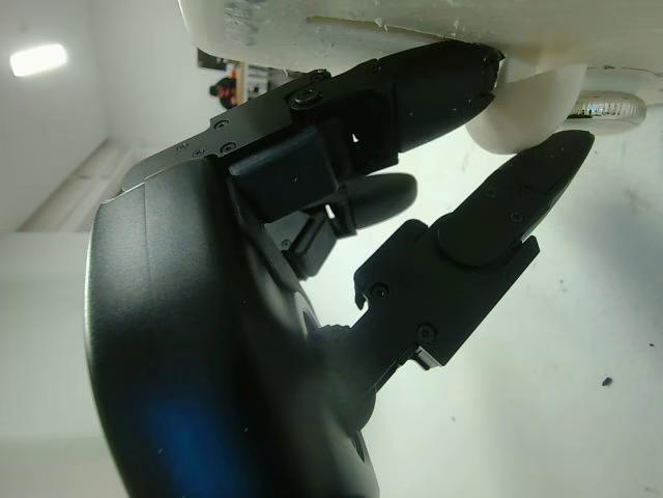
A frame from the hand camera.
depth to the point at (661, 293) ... 0.109 m.
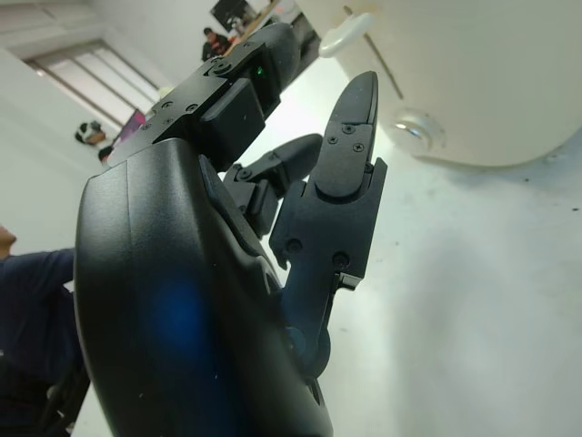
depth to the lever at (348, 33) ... 0.133 m.
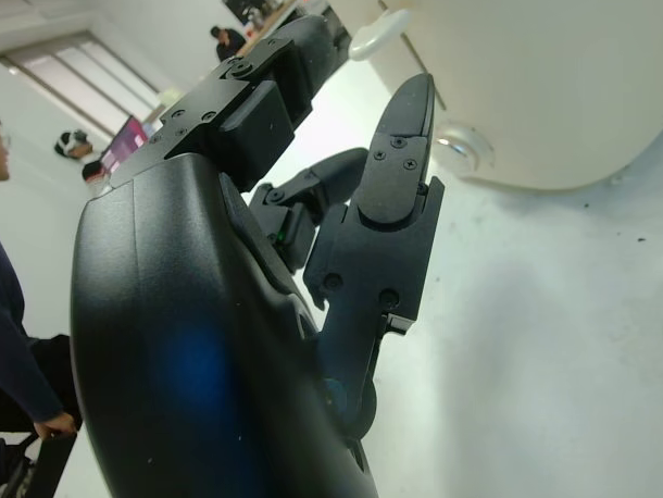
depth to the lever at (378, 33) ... 0.136 m.
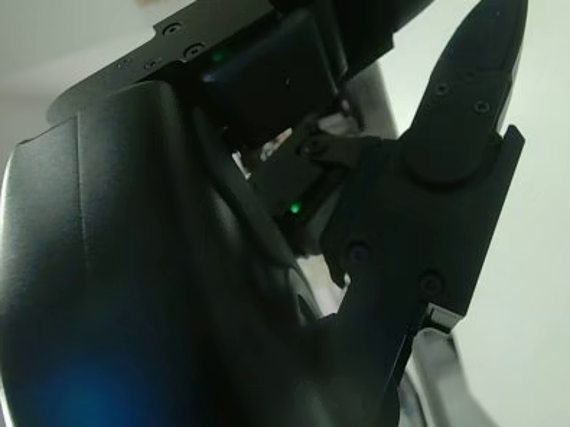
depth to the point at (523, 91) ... 0.305 m.
